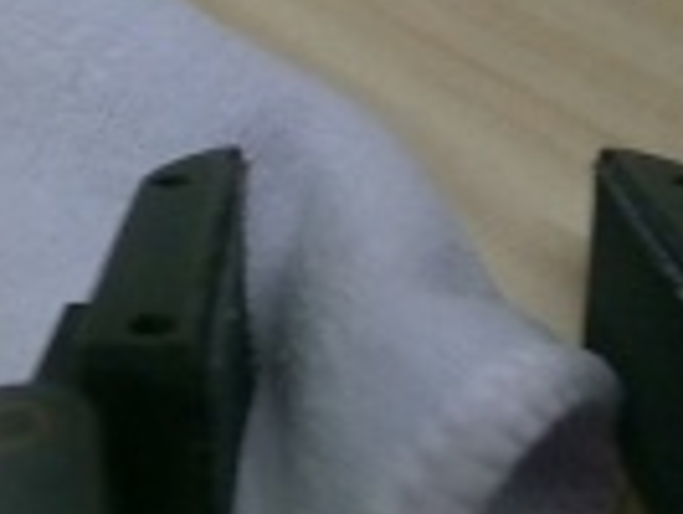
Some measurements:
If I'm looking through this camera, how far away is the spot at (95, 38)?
112 mm
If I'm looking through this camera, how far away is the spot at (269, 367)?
95 mm
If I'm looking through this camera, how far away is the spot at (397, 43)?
124 mm
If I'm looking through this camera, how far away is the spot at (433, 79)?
122 mm
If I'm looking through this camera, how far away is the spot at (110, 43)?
112 mm
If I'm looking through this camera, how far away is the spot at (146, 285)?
78 mm
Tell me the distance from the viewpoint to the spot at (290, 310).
95 mm
